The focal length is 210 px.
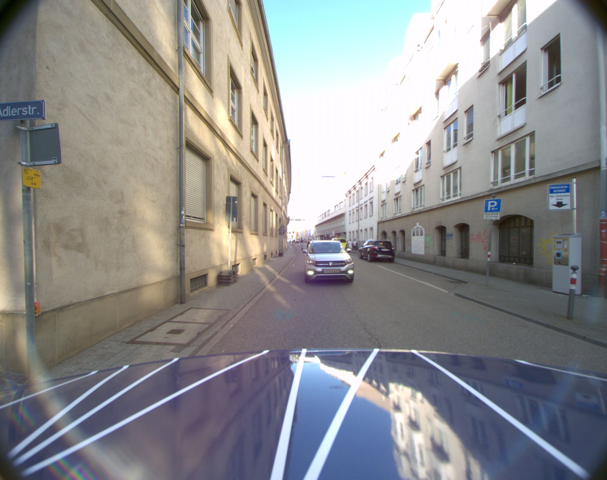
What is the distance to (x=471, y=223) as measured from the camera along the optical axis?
9.92 metres

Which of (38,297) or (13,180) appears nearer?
(13,180)

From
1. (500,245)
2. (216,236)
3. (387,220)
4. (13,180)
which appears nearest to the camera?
(13,180)

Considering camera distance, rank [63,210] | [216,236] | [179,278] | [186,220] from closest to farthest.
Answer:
[63,210]
[179,278]
[186,220]
[216,236]

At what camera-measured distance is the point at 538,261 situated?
276 inches

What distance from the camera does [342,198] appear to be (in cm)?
4218

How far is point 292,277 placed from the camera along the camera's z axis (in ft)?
31.9

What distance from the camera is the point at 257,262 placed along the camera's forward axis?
40.2 ft

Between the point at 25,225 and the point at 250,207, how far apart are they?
8602mm

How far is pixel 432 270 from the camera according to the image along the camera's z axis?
11672mm

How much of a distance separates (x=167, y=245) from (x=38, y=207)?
88.9 inches

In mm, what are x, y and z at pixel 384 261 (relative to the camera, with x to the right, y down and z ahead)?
(5791, 1360, 15439)

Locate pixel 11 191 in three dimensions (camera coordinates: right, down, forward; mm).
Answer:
(-2966, -514, 2155)

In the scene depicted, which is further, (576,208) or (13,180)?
(576,208)

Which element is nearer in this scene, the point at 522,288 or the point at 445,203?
the point at 522,288

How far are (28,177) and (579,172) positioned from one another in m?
11.0

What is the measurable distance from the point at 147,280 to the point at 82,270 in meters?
1.21

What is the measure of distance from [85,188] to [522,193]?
11.8 meters

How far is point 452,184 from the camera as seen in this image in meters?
11.3

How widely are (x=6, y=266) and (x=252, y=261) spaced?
30.2ft

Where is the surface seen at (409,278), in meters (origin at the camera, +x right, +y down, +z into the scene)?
(4.79, 1.64, 9.78)

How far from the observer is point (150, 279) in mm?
4175

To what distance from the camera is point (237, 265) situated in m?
9.02
